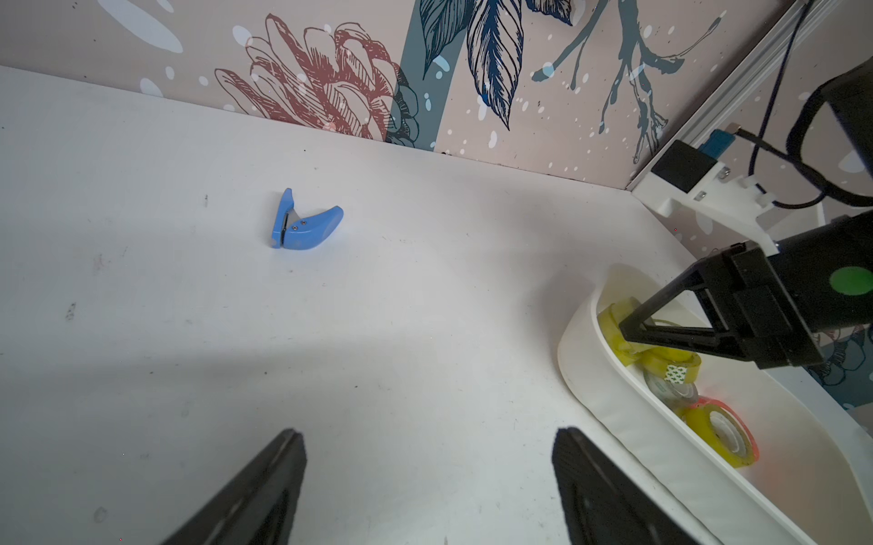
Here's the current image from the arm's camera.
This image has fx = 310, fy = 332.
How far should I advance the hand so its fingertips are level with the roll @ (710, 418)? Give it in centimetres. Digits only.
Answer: 13.3
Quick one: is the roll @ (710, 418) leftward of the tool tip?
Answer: nope
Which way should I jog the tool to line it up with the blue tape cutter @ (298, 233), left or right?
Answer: left
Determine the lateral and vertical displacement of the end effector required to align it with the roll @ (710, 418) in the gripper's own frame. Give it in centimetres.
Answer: 26.4 to the right, then 16.2 down
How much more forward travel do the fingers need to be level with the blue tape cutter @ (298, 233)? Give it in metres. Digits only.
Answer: 0.175
